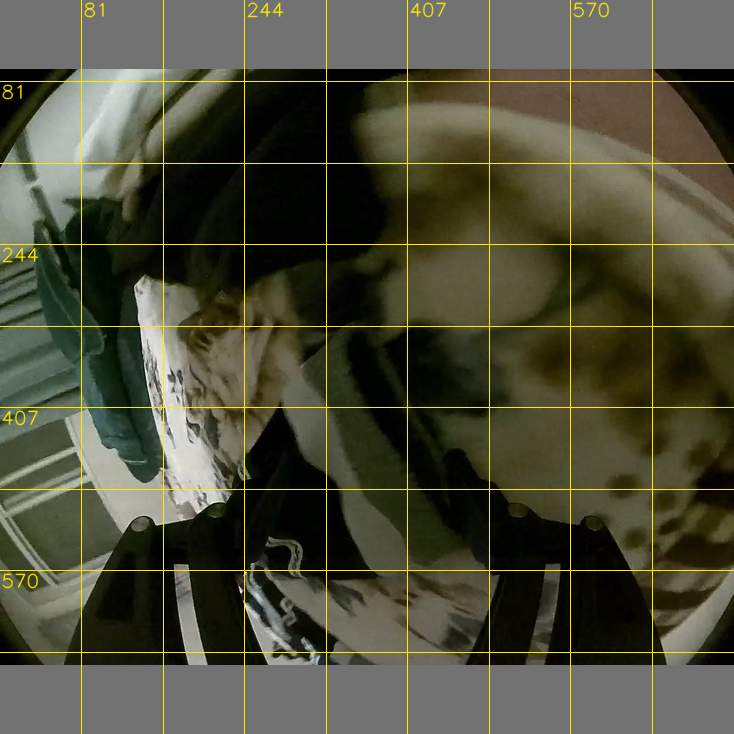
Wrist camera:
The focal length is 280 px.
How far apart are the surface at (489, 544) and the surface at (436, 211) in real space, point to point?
About 10.0 centimetres.
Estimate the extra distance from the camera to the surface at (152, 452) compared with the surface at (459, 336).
About 44.6 centimetres.
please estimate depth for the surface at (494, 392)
About 8.1 centimetres.
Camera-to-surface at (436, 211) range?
About 7.6 centimetres.
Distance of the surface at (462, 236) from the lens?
About 7.4 centimetres.
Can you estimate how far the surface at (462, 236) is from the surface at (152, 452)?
About 74.2 centimetres.
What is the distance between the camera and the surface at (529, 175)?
About 5.4 centimetres.
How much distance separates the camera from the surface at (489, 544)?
About 6.2 centimetres.
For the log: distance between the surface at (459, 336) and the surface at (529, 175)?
About 5.7 centimetres.
